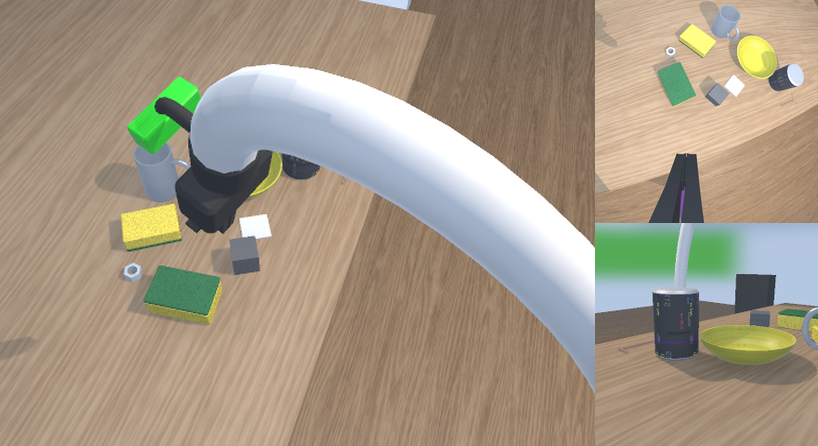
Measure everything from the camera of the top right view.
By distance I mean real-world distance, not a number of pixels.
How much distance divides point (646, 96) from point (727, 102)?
0.802 ft

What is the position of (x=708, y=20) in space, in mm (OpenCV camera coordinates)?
(7, -313, 486)

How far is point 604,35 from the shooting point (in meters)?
0.404

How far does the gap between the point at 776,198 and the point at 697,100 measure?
148.8cm

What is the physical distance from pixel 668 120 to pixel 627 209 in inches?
44.96

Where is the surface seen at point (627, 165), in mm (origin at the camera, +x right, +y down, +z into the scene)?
(-230, 158, 407)

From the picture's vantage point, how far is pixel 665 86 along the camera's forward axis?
0.407 m

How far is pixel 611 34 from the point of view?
41.0cm

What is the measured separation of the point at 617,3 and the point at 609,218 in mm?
1548

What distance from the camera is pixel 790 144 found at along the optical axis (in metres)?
1.415

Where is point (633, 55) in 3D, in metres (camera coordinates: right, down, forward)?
(-0.219, -0.171, 0.426)

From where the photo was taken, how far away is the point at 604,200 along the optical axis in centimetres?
100.2

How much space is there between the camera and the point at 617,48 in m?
0.415

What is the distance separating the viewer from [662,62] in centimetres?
44.5

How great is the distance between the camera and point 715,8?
1.626 ft

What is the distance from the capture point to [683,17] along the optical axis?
1.531 feet
